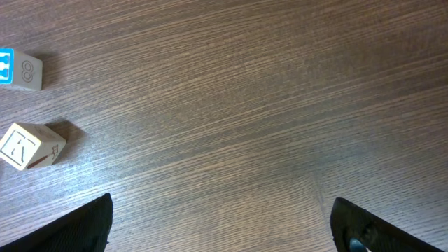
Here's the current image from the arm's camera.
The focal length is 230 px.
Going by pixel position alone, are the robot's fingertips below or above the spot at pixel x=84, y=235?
above
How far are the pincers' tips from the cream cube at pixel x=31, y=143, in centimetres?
18 centimeters
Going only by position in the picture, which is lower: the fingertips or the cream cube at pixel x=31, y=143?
the fingertips
